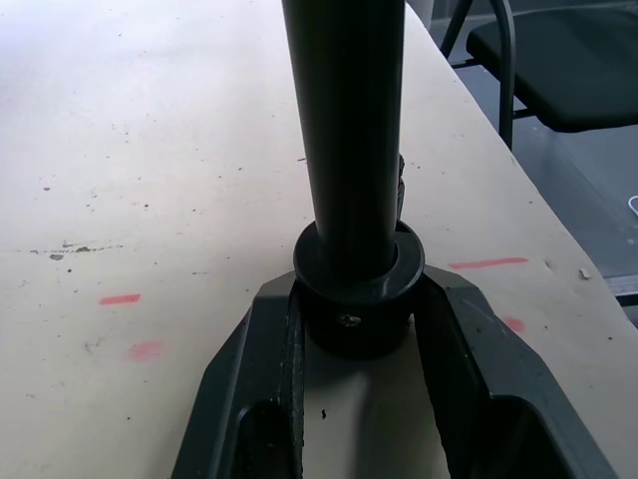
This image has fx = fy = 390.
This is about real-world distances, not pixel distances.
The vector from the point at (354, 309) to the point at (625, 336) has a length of 72 millimeters.
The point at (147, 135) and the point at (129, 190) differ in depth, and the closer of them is the point at (129, 190).
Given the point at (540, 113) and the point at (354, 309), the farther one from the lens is the point at (540, 113).
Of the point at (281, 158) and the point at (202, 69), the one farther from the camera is the point at (202, 69).
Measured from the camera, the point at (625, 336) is 95 millimeters away.
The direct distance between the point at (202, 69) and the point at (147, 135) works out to 60 millimeters.
